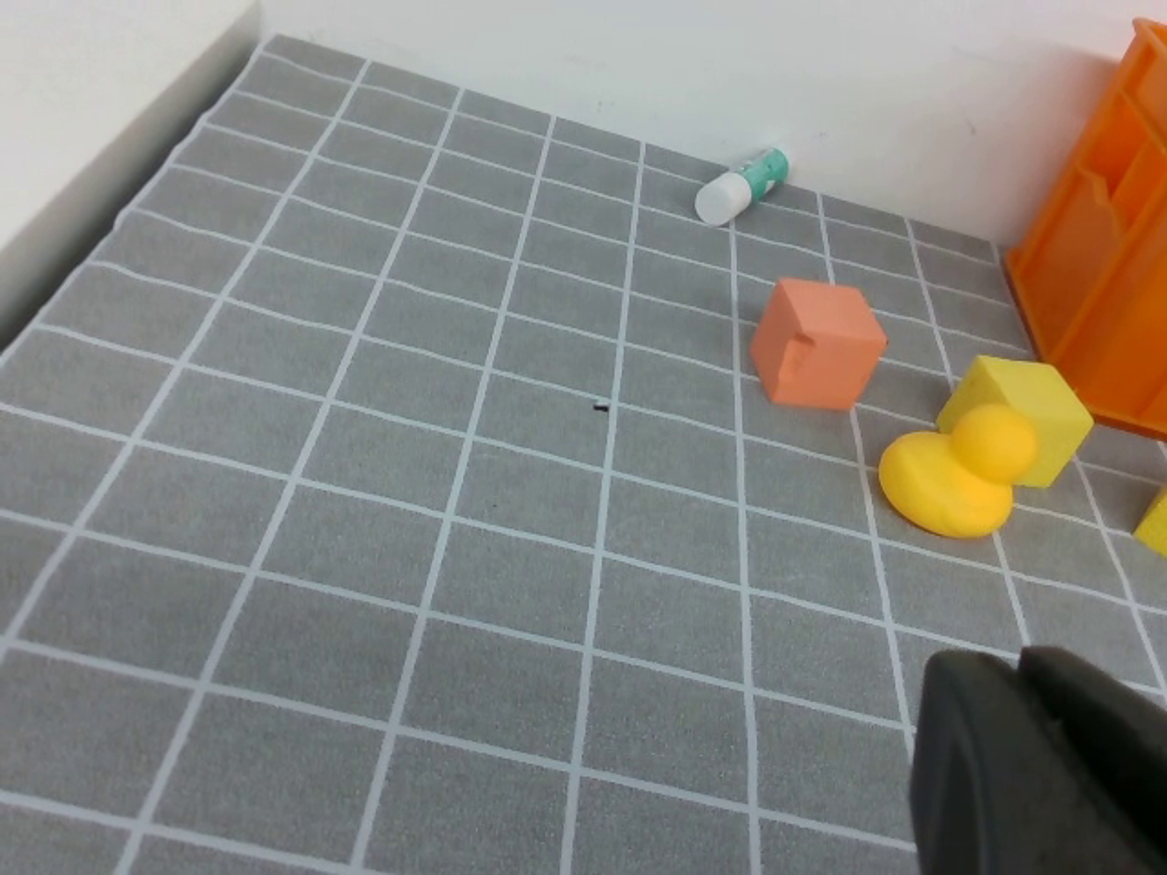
Input: If something struck the yellow duck on its right as seen in the photo, would the yellow duck move toward the edge or the middle of the frame?
Output: the middle
Input: Would a hand coming straight in from the right edge of the frame pass the yellow cube located at (x=1031, y=387)'s horizontal position before reaching the orange cube located at (x=821, y=341)'s?
Output: yes
Input: A card covers exactly one half of the image, right or left. Which half must it be if the yellow duck is hidden?
Output: right
